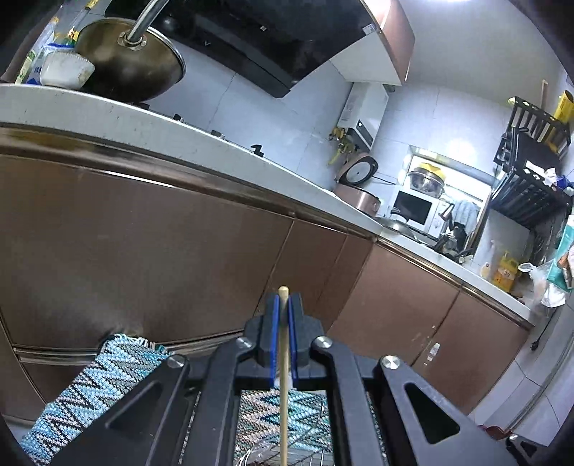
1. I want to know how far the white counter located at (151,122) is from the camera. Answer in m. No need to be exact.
0.19 m or so.
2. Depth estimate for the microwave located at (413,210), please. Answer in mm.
Estimated at 1268 mm.
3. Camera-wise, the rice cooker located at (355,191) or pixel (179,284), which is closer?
Pixel (179,284), it seems.
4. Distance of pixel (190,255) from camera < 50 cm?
Yes.
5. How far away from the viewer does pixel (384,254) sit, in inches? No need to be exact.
I'd say 35 in.
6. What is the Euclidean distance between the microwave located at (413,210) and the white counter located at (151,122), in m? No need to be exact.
It comes to 1.47 m.
